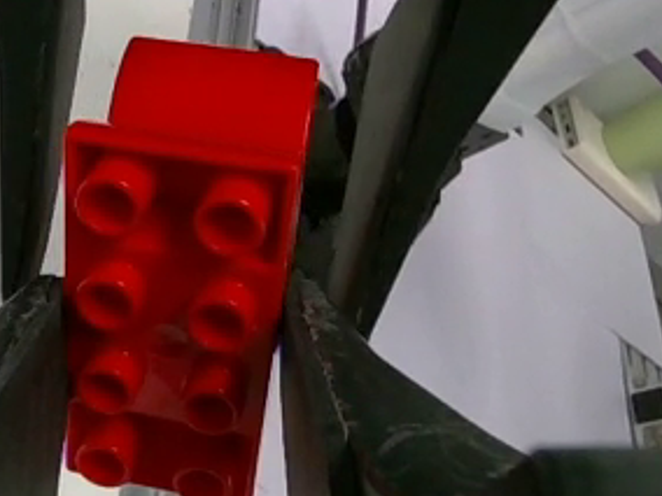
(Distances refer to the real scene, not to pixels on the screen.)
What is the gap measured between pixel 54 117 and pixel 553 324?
2.350ft

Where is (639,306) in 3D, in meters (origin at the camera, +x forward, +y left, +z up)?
(1.001, -0.316, -0.059)

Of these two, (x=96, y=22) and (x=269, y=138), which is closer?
(x=269, y=138)

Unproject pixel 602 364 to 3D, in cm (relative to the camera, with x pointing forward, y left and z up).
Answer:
(87.1, -24.2, -10.4)

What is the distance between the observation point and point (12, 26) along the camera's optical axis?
13.3 centimetres

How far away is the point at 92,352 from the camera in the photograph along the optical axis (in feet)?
0.453

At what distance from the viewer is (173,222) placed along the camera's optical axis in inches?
5.02

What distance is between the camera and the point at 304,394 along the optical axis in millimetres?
108

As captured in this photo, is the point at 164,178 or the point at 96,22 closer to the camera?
the point at 164,178

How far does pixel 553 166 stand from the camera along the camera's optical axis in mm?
962

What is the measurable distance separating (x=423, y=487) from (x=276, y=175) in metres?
0.065

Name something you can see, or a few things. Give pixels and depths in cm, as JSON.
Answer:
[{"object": "red lego", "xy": [180, 259], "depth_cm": 13.0}]

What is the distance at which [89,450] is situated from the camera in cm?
14.2

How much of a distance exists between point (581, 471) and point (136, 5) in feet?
1.780

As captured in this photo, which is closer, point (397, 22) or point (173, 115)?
point (173, 115)

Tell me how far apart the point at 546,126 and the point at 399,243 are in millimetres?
865

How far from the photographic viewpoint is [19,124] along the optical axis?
0.141 meters

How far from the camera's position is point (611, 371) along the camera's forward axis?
883 millimetres
